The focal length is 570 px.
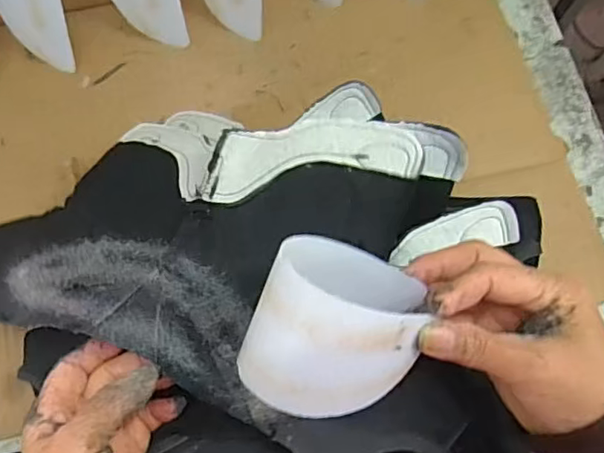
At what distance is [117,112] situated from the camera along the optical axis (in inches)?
20.91

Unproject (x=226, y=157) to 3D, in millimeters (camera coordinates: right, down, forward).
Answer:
(-53, -45, 390)

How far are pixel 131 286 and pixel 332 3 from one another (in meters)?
0.374

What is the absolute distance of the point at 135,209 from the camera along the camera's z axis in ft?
1.301

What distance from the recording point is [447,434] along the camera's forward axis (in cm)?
33.9

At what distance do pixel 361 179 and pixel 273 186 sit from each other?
0.182 feet

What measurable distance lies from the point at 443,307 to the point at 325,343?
0.067 metres

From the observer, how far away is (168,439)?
13.63 inches

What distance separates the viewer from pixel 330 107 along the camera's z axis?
17.78 inches

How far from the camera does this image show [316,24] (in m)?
0.580

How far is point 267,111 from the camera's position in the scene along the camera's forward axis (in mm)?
528

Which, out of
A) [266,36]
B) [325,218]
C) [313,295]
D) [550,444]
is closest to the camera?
[313,295]

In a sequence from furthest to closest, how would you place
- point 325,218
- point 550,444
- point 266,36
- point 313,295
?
point 266,36
point 325,218
point 550,444
point 313,295

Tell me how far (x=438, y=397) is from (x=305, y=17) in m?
0.396

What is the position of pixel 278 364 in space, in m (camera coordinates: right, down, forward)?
(-0.013, 0.068, 0.275)

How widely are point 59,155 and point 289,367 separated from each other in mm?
341

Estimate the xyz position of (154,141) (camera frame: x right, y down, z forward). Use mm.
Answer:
(-120, -67, 455)

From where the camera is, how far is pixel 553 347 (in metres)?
0.290

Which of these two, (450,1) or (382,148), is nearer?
(382,148)

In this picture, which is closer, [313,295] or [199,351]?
[313,295]

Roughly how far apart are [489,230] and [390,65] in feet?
0.744

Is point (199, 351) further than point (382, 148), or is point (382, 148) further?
point (382, 148)

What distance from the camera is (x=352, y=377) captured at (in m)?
0.277
